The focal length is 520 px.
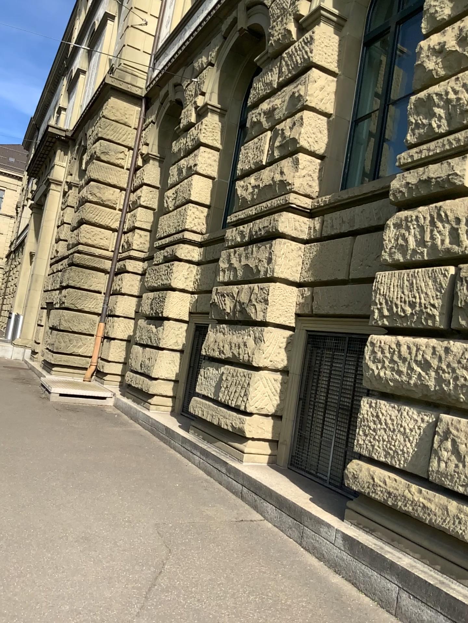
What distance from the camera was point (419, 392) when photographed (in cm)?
365

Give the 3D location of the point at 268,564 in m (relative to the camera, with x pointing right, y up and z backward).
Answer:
(0.25, -1.87, -3.72)

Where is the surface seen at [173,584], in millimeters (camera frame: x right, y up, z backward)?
(-375, -1749, -3242)

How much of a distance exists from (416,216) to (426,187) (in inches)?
10.6

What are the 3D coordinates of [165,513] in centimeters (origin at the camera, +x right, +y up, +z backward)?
(-56, -173, -430)

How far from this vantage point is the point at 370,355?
13.4 feet

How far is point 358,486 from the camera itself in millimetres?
3914

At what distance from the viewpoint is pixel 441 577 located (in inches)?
124

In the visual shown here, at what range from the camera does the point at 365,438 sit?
13.1 ft

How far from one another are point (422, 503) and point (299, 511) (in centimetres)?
128

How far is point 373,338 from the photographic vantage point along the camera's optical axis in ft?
13.3

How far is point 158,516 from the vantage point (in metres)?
4.22

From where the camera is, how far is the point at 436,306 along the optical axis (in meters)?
3.63

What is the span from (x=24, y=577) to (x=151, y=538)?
97cm

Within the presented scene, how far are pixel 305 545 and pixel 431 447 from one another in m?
1.32

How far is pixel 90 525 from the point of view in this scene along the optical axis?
3875 millimetres
